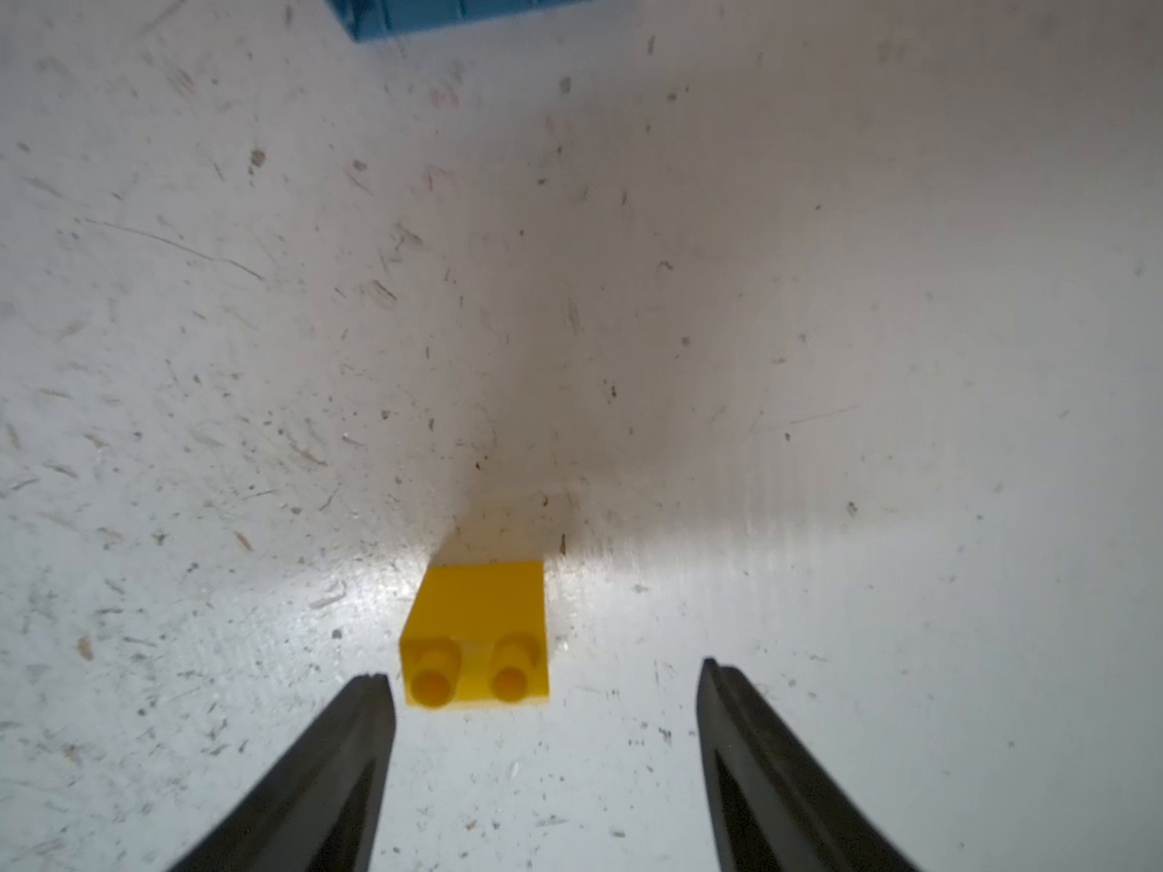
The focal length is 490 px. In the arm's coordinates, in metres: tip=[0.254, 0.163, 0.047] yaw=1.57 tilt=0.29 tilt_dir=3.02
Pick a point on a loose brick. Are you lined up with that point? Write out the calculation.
Loose brick: pixel (475, 636)
Going straight down, the gripper lands at: (538, 671)
Gap right in the image ~ -0.014 m
Gap up in the image ~ 0.005 m
Image right, in the arm's axes = (cos(yaw), sin(yaw)) = (cos(1.57), sin(1.57)) = (0.001, 1.000)
Image up, in the arm's axes = (-sin(yaw), cos(yaw)) = (-1.000, 0.001)
Move = gap right * image right + gap up * image up = -0.014 * (0.001, 1.000) + 0.005 * (-1.000, 0.001) = (-0.005, -0.014) m
Goal = tip + move = (0.254, 0.163) + (-0.005, -0.014) = (0.249, 0.149) m
Length of the move = sqrt((-0.005)**2 + (-0.014)**2) = 0.015 m
Lined up (within 0.02 m)? 0.015 < 0.02, so yes
